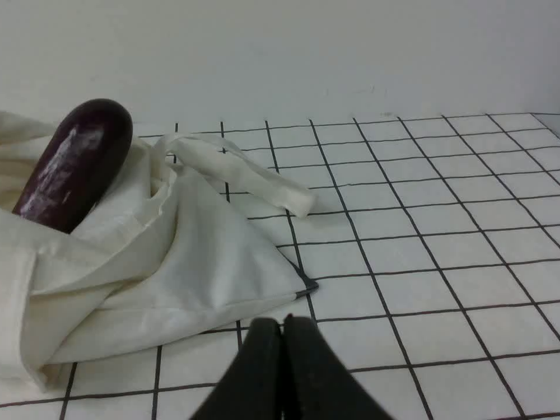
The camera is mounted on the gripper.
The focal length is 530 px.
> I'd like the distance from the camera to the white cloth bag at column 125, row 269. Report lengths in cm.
~30.0 cm
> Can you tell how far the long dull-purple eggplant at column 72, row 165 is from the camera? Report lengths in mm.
~335 mm
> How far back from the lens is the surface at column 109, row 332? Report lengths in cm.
~30.4 cm
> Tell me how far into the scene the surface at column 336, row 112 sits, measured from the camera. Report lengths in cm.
~61.7 cm
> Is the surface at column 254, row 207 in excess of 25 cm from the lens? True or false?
True
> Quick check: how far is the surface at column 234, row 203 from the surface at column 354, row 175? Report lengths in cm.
~12.6 cm
